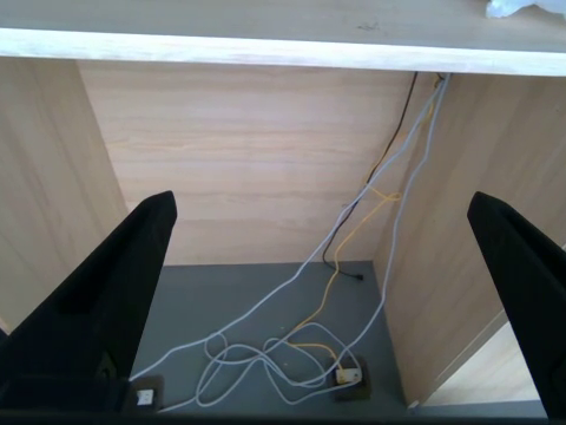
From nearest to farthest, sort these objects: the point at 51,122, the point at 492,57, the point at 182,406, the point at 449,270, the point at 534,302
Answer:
the point at 534,302, the point at 492,57, the point at 51,122, the point at 449,270, the point at 182,406

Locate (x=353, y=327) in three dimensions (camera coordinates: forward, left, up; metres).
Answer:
(1.119, -0.203, -0.331)

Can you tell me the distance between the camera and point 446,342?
814 mm

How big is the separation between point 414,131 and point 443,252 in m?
0.28

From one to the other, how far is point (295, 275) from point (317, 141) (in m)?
0.46

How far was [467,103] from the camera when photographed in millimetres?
729

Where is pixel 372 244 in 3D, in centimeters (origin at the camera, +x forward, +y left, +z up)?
(120.1, -27.5, -10.2)

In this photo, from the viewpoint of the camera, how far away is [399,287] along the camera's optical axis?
1046 millimetres

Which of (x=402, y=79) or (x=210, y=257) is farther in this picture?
(x=210, y=257)

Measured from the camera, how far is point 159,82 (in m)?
0.80

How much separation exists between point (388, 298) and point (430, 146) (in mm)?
471

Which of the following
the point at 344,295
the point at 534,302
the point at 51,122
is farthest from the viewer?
the point at 344,295

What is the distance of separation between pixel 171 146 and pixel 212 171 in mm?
113

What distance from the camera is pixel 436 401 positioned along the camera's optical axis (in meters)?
0.91

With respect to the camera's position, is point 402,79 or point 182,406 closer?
point 402,79

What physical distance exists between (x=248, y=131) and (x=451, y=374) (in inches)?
26.51

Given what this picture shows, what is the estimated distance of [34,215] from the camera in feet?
1.97

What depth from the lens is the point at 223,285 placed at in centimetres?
118.9

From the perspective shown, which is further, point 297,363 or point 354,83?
point 297,363

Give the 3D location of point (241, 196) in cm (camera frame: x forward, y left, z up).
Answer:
(103.8, 10.5, 3.9)

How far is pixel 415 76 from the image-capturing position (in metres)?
0.81

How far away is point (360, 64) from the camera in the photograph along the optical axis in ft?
0.82

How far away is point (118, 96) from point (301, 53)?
68.2cm
